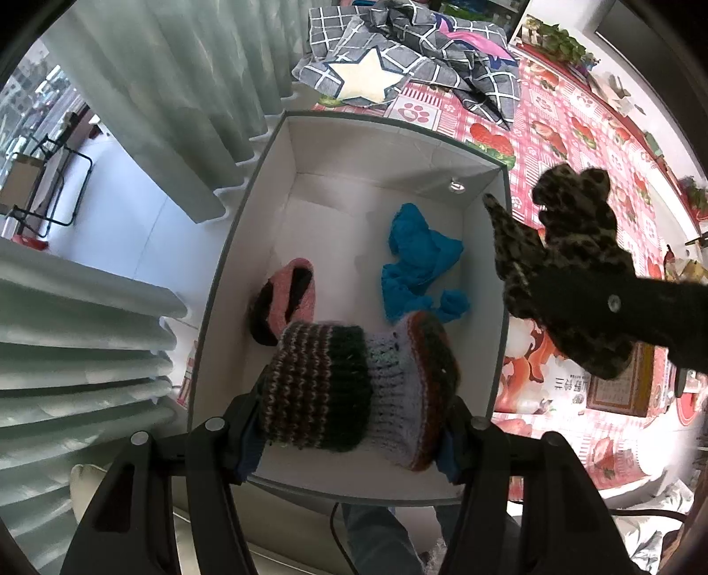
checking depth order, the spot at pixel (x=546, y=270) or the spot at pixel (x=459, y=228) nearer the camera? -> the spot at pixel (x=546, y=270)
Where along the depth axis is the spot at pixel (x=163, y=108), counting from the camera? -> ~0.405 m
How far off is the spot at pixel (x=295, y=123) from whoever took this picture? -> ~0.199 m
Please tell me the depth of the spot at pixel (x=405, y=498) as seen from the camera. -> ~0.149 m
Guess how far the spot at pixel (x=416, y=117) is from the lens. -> ~0.302 m
